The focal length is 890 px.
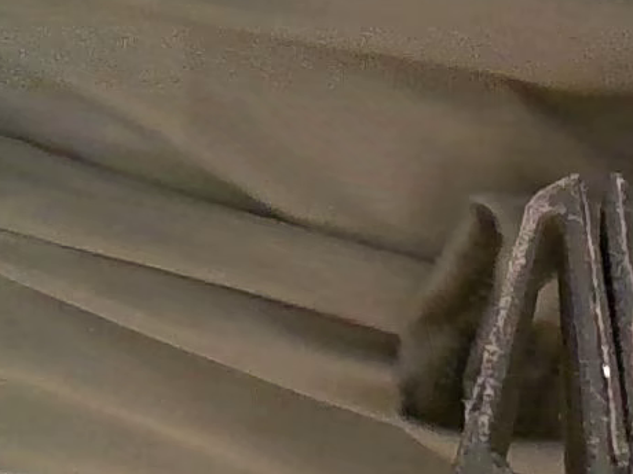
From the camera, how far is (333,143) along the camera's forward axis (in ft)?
0.58

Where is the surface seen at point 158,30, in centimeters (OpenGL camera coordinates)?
(-2.8, 3.8, -17.5)

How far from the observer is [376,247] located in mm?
182

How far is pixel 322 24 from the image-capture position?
162 mm

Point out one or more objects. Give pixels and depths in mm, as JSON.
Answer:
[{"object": "garment", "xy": [182, 85], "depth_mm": 178}]

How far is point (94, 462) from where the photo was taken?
226 millimetres

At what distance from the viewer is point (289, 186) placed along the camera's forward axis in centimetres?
18.1

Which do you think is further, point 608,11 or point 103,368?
point 103,368

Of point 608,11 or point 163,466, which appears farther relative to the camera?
point 163,466

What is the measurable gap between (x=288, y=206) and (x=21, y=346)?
0.227 ft

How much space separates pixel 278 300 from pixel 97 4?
0.07 metres

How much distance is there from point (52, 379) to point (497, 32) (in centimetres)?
12.3

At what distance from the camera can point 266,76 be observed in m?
0.17

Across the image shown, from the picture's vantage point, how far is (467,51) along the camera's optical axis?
0.515 feet

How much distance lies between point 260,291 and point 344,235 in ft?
0.07

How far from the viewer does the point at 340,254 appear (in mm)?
182

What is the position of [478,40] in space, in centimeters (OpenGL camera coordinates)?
(2.9, 3.5, -15.6)
